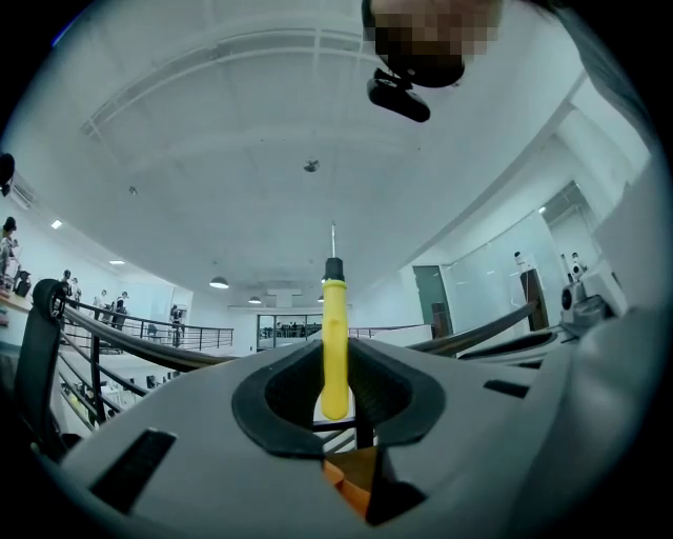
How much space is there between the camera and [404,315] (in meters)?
3.364

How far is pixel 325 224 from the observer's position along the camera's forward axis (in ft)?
12.080

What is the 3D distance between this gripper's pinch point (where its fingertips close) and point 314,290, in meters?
6.664

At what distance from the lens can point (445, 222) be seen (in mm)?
1843

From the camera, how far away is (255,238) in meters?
3.836

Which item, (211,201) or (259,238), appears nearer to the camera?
(211,201)

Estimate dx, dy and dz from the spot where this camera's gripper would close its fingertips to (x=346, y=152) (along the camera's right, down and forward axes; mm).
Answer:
(170, -1800, 2025)

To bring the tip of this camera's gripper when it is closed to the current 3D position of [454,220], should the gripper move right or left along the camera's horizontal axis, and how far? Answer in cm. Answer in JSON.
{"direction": "right", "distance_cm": 153.3}

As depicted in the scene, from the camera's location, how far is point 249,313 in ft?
19.662

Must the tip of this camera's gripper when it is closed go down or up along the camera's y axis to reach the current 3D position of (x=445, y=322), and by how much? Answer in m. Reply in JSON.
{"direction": "down", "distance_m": 0.771}

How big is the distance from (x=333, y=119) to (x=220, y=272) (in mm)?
5606

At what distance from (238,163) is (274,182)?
2.303ft

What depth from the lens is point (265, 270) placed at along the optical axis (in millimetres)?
5361

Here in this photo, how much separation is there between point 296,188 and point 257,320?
218.32 inches

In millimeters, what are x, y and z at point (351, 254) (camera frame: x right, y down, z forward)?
(538, -373, 5046)

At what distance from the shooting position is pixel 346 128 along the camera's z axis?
1.802 m

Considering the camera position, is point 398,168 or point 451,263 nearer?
point 398,168

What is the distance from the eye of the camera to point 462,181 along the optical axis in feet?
4.892

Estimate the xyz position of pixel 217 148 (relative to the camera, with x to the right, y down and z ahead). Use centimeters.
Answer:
(-178.8, -177.9, 175.5)

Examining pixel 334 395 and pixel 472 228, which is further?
pixel 472 228

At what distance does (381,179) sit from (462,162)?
4.691 feet

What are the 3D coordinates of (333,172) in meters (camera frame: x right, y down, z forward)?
(-0.017, -1.585, 2.460)

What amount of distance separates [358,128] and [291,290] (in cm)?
561.5

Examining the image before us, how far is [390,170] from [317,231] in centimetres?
216.3

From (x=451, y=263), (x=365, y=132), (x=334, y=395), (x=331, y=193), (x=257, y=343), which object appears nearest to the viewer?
(x=334, y=395)

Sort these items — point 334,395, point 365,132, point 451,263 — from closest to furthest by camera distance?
point 334,395 → point 365,132 → point 451,263

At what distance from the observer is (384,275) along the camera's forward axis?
3667mm
